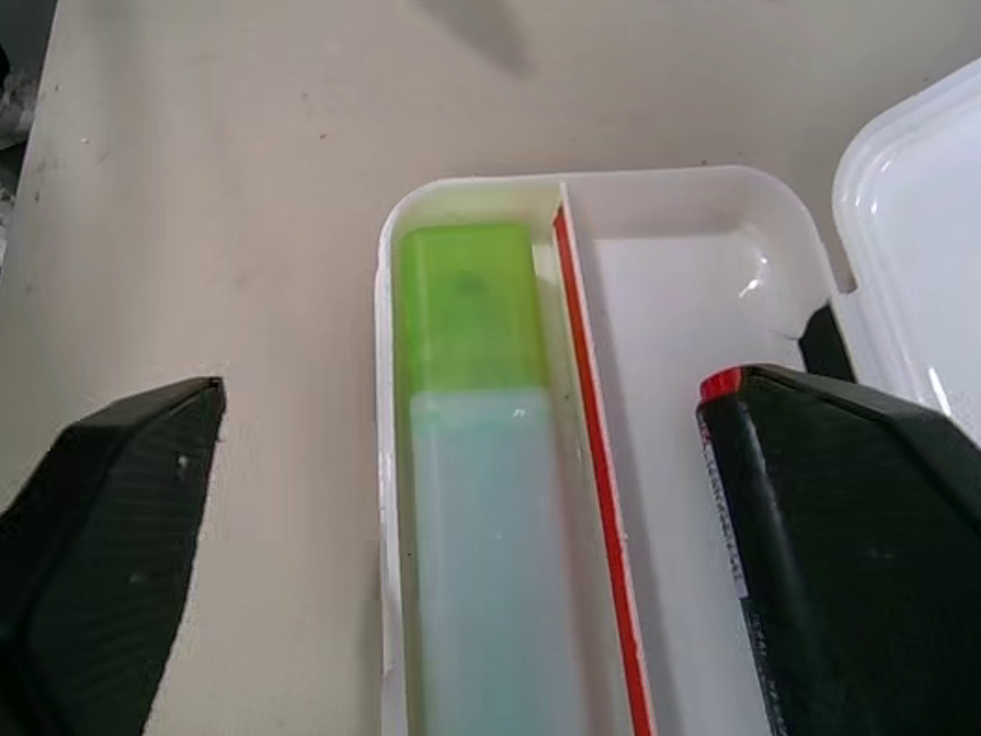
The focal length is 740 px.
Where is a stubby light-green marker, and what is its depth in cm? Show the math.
Pixel: (475, 446)
Edge pixels: (402, 506), (558, 497)
Apparent size = √((558 - 402)² + (506 - 497)²) = 156 px
Real size ≈ 3.1 cm
Depth = focal length × real size / apparent size = 740 × 3.1 / 156 = 14.7 cm
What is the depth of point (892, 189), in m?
0.159
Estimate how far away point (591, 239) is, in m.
0.175
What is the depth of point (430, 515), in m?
0.145
